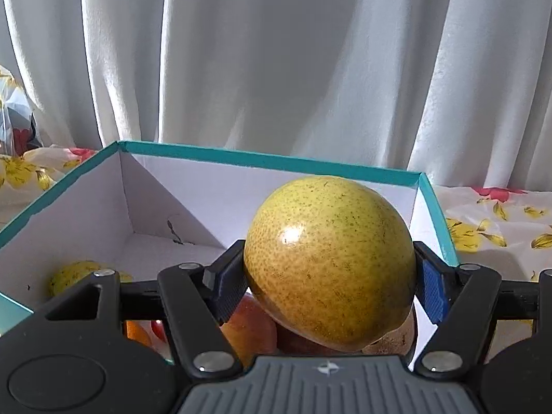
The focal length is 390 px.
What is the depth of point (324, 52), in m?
0.468
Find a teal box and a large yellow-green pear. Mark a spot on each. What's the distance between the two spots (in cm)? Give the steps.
Teal box: pixel (38, 216), depth ≈ 22.4 cm
Large yellow-green pear: pixel (330, 261), depth ≈ 10.2 cm
Difference in the image plane ≈ 21.4 cm
Depth difference = 22.4 - 10.2 = 12.2 cm
Distance = √(difference in the image plane² + depth difference²) = √(21.4² + 12.2²) = 24.6 cm
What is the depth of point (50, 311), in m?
0.062
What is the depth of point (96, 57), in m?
0.427
